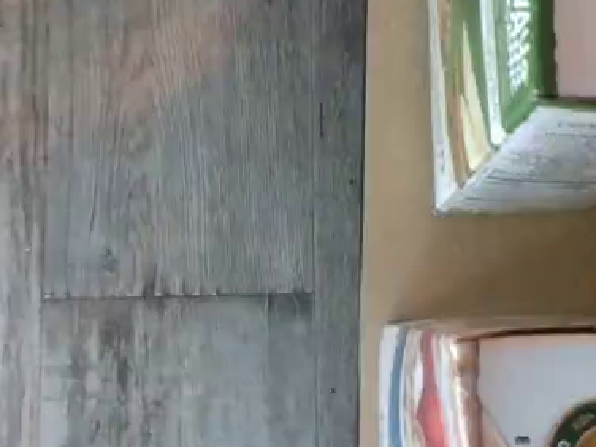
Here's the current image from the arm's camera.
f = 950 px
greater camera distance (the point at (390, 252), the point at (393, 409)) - the point at (390, 252)
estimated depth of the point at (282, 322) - 459 millimeters
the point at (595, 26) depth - 178 millimeters
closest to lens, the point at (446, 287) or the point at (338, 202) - the point at (446, 287)
